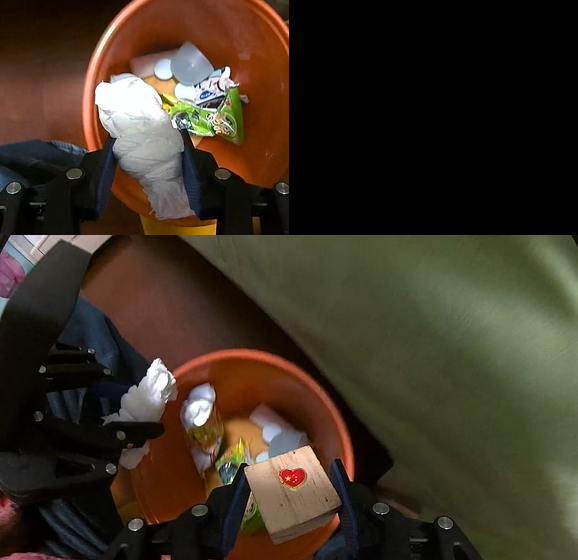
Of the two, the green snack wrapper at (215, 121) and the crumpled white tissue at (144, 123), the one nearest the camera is the crumpled white tissue.
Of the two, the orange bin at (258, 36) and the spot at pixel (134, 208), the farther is the orange bin at (258, 36).
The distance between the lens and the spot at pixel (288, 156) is 19.6 cm.
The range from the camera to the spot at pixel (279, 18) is 16.2 cm.
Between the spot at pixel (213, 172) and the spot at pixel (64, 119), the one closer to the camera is the spot at pixel (213, 172).
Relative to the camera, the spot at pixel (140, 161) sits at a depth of 9.2 cm.
